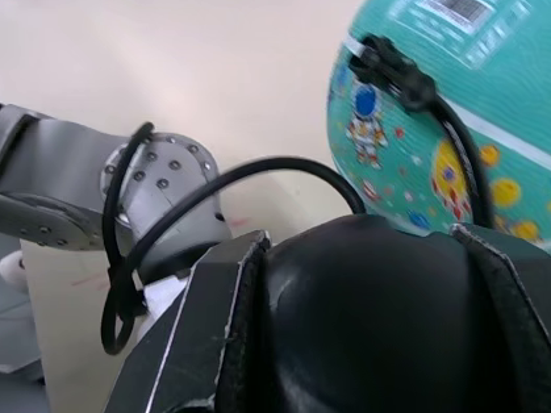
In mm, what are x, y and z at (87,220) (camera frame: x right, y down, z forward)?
(-89, 7, 250)

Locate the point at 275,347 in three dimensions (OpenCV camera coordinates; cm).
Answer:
(0.0, 1.9, 7.0)

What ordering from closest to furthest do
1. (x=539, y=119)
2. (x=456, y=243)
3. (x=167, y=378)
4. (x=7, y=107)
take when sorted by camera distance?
(x=167, y=378) < (x=456, y=243) < (x=539, y=119) < (x=7, y=107)

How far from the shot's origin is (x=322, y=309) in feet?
0.232

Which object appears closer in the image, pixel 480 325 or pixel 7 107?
pixel 480 325

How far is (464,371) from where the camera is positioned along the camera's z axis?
6.5 centimetres

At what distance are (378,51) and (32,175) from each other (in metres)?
0.170

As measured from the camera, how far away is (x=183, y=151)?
0.256m

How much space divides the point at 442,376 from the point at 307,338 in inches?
0.73

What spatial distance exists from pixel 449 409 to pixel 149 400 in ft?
0.121

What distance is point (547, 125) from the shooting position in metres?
0.211

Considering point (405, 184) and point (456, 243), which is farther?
point (405, 184)

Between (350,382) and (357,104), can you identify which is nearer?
(350,382)

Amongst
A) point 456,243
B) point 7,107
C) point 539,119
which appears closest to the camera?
point 456,243

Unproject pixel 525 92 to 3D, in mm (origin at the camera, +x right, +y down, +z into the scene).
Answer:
(107, -49, 210)

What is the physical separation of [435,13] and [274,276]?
194 mm

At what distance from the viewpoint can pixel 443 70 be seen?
0.727ft

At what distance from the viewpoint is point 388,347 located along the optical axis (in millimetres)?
67

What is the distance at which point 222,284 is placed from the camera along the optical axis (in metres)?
0.073

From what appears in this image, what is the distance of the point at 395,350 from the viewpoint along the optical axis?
6.6cm

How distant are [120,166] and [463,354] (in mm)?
204

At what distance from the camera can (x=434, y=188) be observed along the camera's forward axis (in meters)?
0.234

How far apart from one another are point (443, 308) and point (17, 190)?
0.227m
